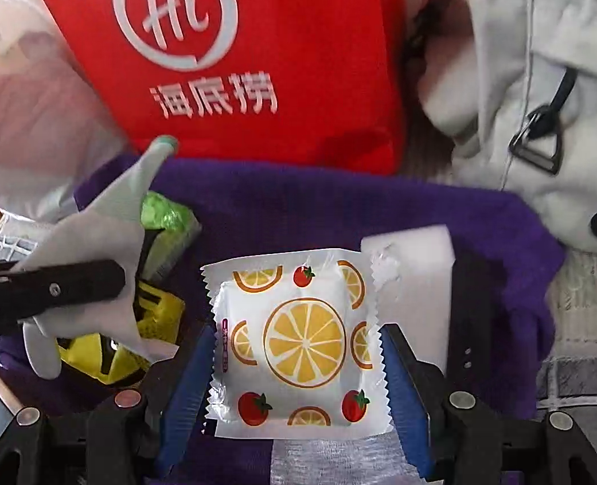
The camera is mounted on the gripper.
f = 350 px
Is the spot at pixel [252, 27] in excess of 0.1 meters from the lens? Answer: Yes.
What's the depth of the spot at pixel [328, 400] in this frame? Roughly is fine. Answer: 0.10 meters.
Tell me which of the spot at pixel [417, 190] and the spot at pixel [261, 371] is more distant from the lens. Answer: The spot at pixel [417, 190].
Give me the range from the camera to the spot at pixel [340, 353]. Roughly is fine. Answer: 0.11 meters.
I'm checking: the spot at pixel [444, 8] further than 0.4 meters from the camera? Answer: No.
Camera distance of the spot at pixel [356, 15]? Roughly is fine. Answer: 0.14 meters.
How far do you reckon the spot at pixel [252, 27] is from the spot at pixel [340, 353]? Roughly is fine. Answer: 0.16 meters.
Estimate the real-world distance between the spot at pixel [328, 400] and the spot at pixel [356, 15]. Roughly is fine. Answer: 0.17 meters.
